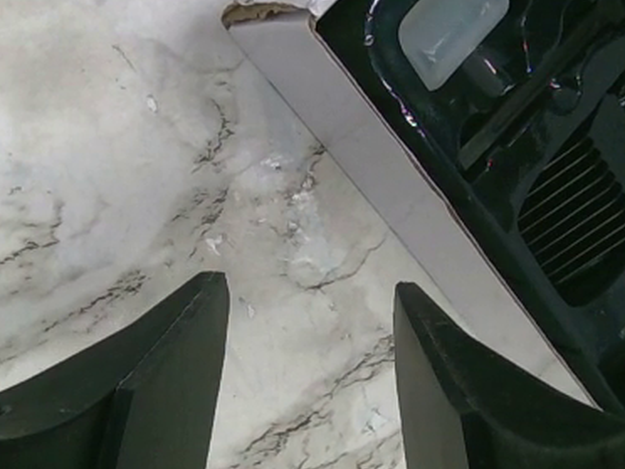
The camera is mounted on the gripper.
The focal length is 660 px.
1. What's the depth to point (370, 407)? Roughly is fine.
Roughly 242 mm from the viewpoint.
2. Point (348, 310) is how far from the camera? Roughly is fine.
I'd estimate 228 mm.
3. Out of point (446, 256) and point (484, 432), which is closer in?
That's point (484, 432).
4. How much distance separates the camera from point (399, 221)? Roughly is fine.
212 mm from the camera.
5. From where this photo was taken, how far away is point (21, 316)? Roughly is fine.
It's about 186 mm away.
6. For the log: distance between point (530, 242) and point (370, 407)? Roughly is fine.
Just about 95 mm.
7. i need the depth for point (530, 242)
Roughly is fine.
Close to 182 mm.
